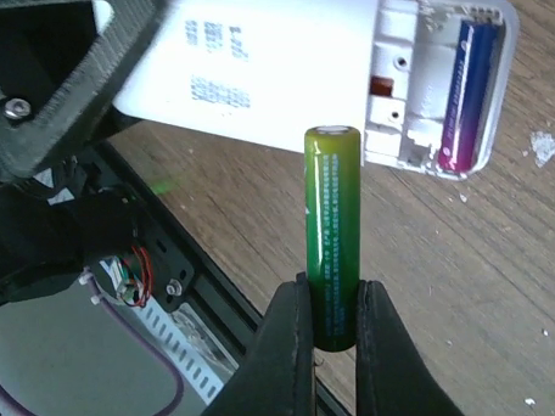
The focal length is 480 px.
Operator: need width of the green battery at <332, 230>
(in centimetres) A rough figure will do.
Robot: 1 cm, roughly.
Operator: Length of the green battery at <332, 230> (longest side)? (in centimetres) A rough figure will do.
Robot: close to 4 cm
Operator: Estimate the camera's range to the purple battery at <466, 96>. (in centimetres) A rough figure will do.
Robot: About 13 cm.
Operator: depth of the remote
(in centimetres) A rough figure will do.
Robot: Its depth is about 13 cm.
